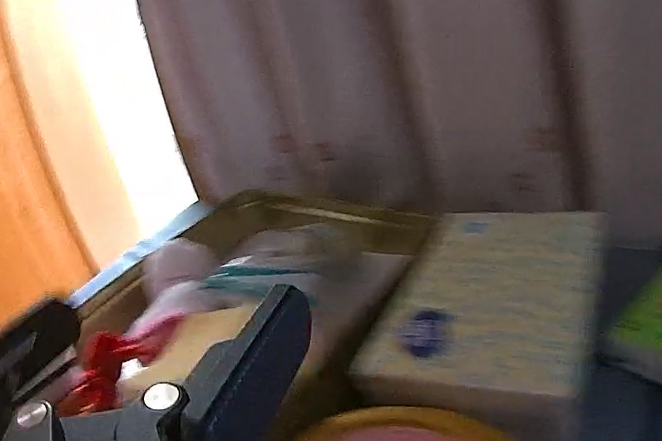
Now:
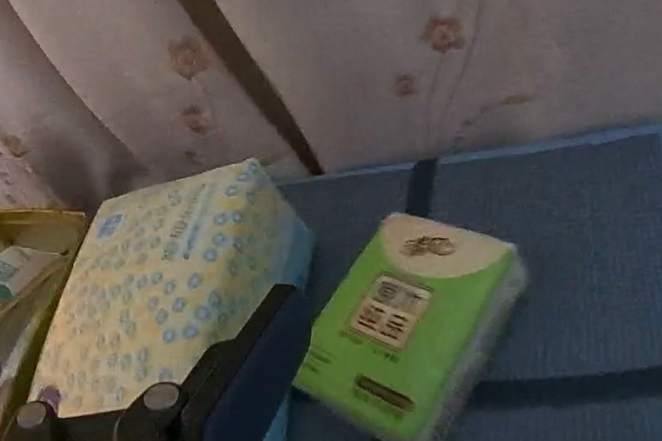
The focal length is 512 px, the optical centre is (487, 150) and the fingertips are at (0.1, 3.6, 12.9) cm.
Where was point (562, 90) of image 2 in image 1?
out of view
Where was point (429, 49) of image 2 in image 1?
out of view
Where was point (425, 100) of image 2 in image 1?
out of view
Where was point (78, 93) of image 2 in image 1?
[427, 134]
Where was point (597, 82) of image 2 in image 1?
out of view
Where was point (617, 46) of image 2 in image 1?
out of view
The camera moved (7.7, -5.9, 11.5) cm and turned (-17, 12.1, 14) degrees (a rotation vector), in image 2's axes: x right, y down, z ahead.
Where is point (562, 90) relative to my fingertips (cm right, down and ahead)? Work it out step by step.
In image 1: out of view, so can't triangulate
Depth ≈ 18.6 cm
Right of the camera = (x - centre x) × depth / focal length = (562 - 487) × 18.6 / 512 = 2.7 cm
Down from the camera = (y - centre y) × depth / focal length = (90 - 150) × 18.6 / 512 = -2.2 cm
Offset = (right, down, depth) - fingertips = (2.7, -2.2, 18.6) - (0.1, 3.6, 12.9) = (2.6, -5.8, 5.7) cm
Between the fingers? no
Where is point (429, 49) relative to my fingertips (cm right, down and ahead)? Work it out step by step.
In image 1: out of view, so can't triangulate
Depth ≈ 17.5 cm
Right of the camera = (x - centre x) × depth / focal length = (429 - 487) × 17.5 / 512 = -2.0 cm
Down from the camera = (y - centre y) × depth / focal length = (49 - 150) × 17.5 / 512 = -3.5 cm
Offset = (right, down, depth) - fingertips = (-2.0, -3.5, 17.5) - (0.1, 3.6, 12.9) = (-2.1, -7.1, 4.6) cm
Between the fingers? no
